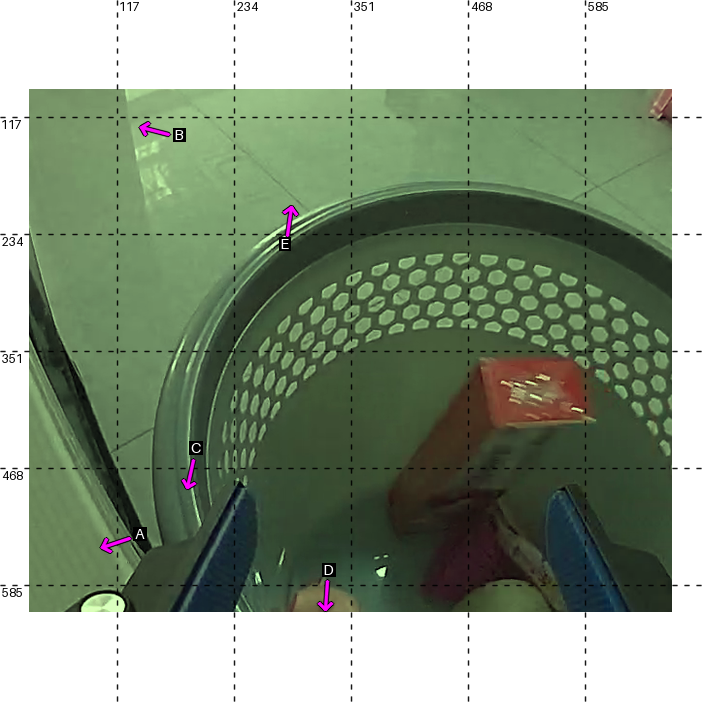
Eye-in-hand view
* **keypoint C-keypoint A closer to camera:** Keypoint A.
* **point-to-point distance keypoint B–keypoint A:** 1.67 m.
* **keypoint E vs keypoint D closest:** Keypoint D.
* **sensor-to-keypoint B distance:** 1.56 m.
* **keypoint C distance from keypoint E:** 1.25 m.
